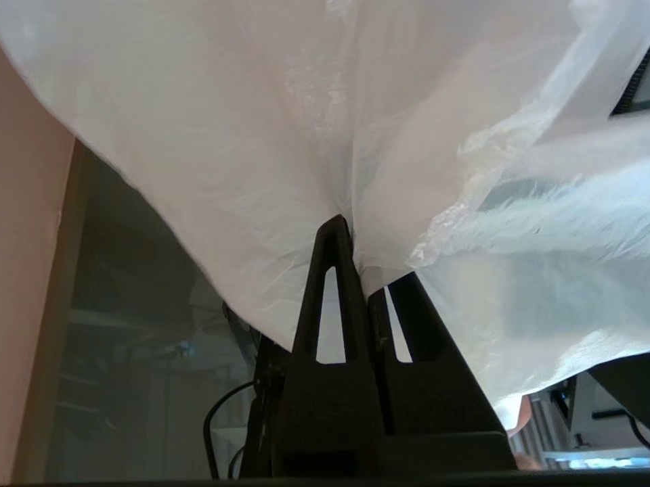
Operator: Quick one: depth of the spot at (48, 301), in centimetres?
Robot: 37.5 centimetres
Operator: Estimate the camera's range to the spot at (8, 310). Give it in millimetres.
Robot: 340 millimetres
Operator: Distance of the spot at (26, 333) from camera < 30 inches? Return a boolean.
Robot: true
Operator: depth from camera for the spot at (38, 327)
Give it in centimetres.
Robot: 36.3 centimetres
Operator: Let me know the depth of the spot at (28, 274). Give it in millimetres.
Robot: 364 millimetres
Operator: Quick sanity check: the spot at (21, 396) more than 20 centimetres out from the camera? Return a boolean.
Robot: true
